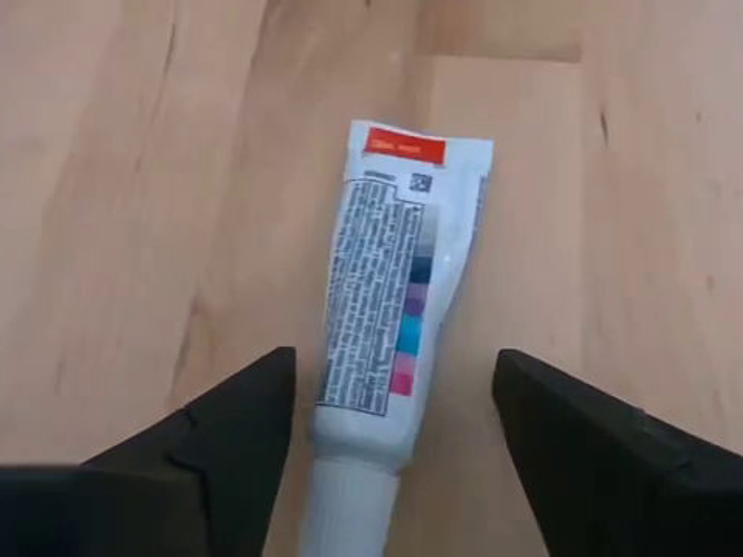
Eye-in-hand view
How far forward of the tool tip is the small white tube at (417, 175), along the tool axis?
2.8 cm
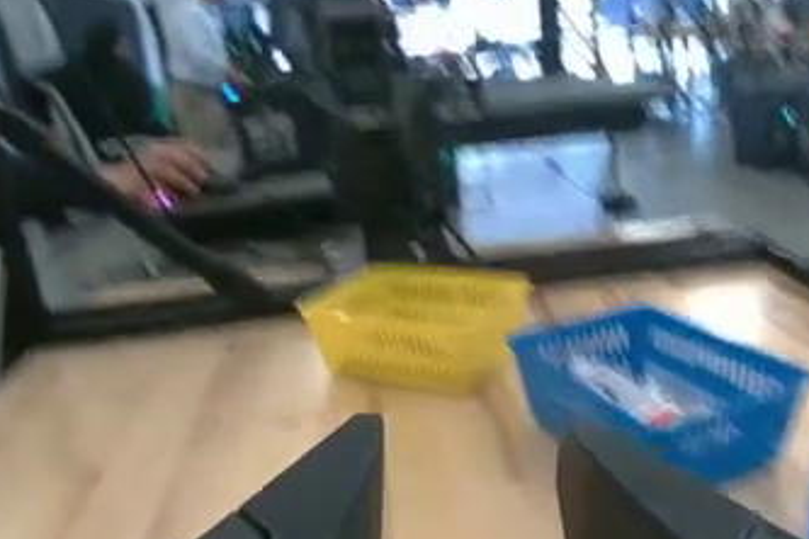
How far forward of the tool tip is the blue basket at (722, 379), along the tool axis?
33.9 cm
